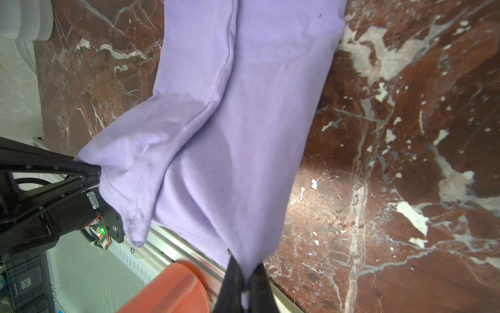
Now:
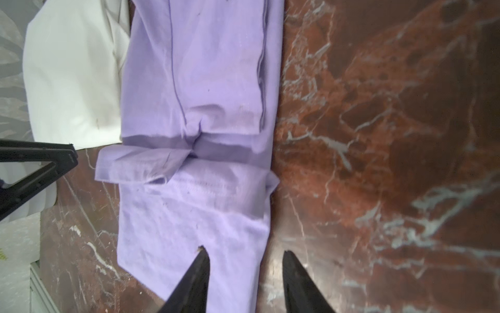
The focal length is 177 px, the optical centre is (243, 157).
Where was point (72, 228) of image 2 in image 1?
[78, 45]
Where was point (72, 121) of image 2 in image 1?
out of view
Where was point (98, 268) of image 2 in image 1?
[116, 69]
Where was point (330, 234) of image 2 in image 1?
out of view
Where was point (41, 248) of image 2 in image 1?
[43, 107]
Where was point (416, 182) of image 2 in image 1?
out of view
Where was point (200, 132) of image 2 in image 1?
out of view
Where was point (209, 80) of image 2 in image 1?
out of view
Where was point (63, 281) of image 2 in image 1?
[74, 124]
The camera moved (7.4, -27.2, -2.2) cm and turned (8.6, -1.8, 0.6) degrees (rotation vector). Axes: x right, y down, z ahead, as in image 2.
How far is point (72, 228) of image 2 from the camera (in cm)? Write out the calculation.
Match in image 1: (78, 45)
Lens distortion: small, but non-square pixels can throw off triangulation
Depth by eye ≈ 36.8 cm
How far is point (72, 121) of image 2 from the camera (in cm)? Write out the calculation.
Match in image 1: out of view, so can't triangulate
Depth by eye ≈ 28.5 cm
